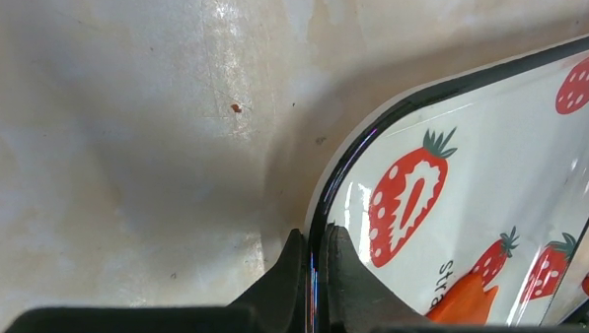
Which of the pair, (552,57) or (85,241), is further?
(552,57)

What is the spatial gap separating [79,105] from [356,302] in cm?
7.4

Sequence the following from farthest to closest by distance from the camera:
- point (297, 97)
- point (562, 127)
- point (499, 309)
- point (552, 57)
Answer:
point (499, 309) → point (562, 127) → point (552, 57) → point (297, 97)

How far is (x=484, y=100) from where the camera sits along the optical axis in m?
0.18

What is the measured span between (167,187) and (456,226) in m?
0.16

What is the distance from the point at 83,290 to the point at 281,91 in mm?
78

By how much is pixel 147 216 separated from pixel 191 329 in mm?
93

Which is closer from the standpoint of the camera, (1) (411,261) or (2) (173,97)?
(2) (173,97)

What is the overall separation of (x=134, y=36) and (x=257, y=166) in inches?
2.06

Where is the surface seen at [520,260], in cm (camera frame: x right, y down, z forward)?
(17.0, 7.1, 30.7)

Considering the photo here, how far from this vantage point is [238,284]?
0.15m

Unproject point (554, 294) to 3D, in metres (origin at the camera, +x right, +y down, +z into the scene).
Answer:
(0.262, 0.128, 0.406)

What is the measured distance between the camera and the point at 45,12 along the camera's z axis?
87 millimetres

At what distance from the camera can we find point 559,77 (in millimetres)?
207

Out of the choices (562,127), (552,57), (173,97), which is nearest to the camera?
(173,97)

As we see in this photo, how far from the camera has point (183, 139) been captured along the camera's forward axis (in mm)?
115

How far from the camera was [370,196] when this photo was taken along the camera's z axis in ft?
0.54

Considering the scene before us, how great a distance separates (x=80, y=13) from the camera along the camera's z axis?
0.295 ft

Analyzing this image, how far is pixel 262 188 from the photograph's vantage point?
0.14m

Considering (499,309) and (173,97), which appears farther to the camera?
(499,309)

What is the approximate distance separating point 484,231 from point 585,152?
10.3cm

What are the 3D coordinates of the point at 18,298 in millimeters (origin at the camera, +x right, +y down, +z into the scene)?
(-70, 34, 111)

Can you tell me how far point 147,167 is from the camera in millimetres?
113
